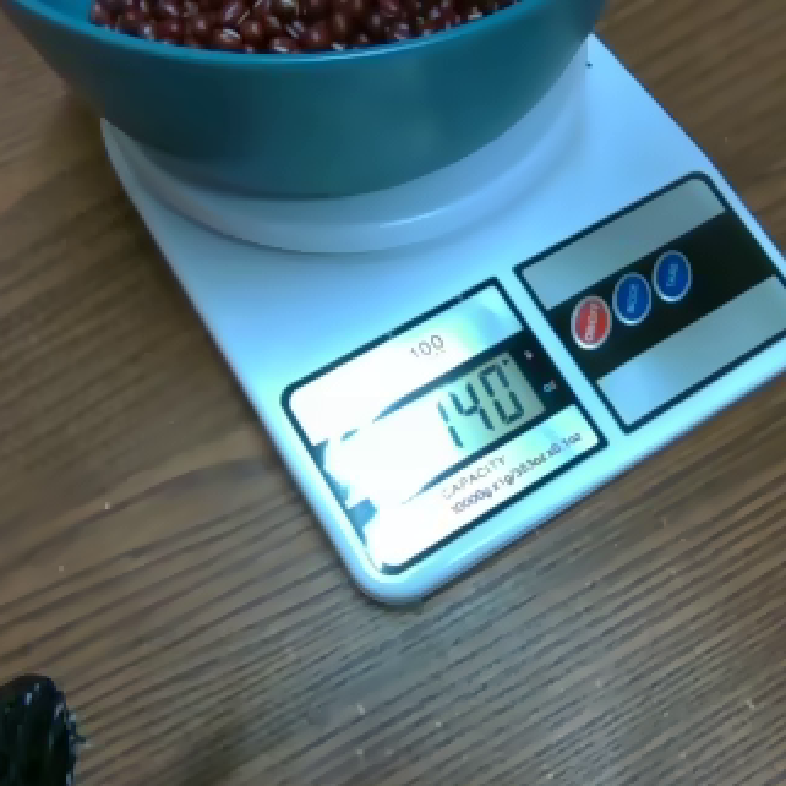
- L/R offset to the bowl at (314, 123) from the tips? Reply in plain English.
- That's 29mm left.
- How far in the gripper's pointing direction does the white scale at (493, 321) lie beyond the fingertips? Reply in plain English.
- Close to 137mm.
- Give me the in-plane correction for aiming the gripper at the white scale at (493, 321). Reply in plain English.
- 9mm right and 7mm up.
- What vertical offset, in the gripper frame, lies between the bowl at (314, 123) and the gripper's approach axis? Reply in plain English.
- Looks like 60mm up.
- After going 70mm forward, am I still short of the bowl at (314, 123)? Write 1 for yes and 0 for no.
- 1
